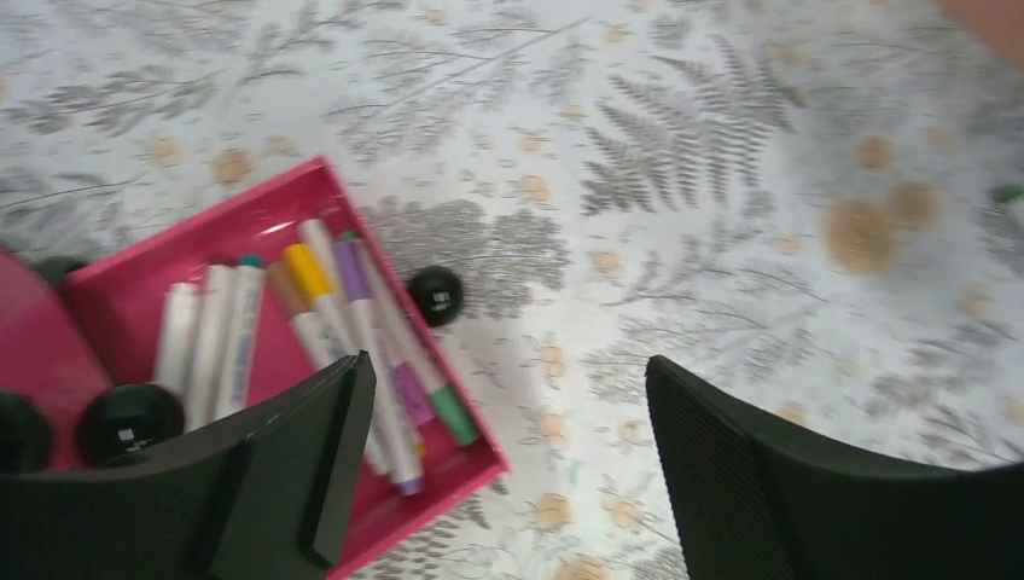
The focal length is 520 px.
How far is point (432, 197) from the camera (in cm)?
28.8
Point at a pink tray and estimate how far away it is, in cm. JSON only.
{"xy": [115, 293], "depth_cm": 24.3}
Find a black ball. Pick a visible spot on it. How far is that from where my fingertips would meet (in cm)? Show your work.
Where the fingertips would meet: at (506, 361), depth ≈ 14.9 cm
Black ball: at (435, 284), depth ≈ 24.7 cm
Ahead = object depth − fingertip depth = 24.7 − 14.9 = 9.8 cm
Right of the fingertips ≈ -3.5 cm
Down from the fingertips ≈ -2.4 cm
Straight-line distance = √(ahead² + right² + down²) = √(9.8² + (-3.5)² + (-2.4)²) = 10.7 cm
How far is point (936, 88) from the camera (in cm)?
32.4
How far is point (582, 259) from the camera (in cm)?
28.9
